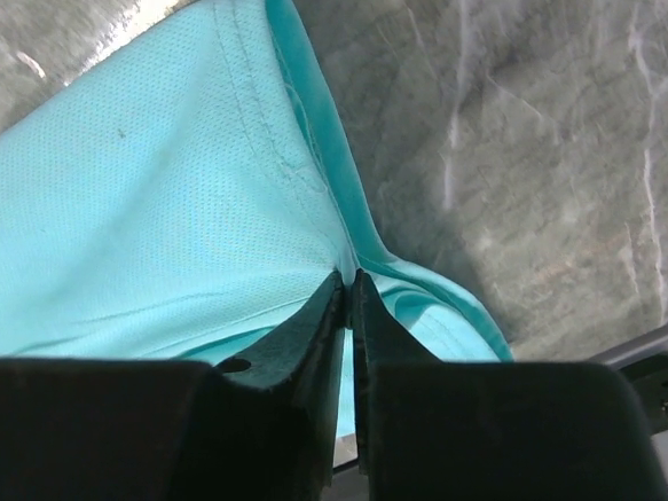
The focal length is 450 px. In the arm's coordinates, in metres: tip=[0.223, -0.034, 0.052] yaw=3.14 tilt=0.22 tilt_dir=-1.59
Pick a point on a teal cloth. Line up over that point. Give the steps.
Teal cloth: pixel (177, 201)
Going straight down, the gripper lands at: (351, 245)
Offset right in the image ≈ -0.064 m
Offset up in the image ≈ 0.013 m
Image right, in the arm's axes = (cos(yaw), sin(yaw)) = (cos(3.14), sin(3.14)) = (-1.000, 0.002)
Image up, in the arm's axes = (-sin(yaw), cos(yaw)) = (-0.002, -1.000)
Move = offset right × image right + offset up × image up = -0.064 × (-1.000, 0.002) + 0.013 × (-0.002, -1.000) = (0.064, -0.013) m
Goal = tip + move = (0.223, -0.034) + (0.064, -0.013) = (0.287, -0.047) m
Distance to move = √(0.064² + (-0.013)²) = 0.065 m
Lined up to begin with (within 0.02 m)? 0.065 ≥ 0.02, so no
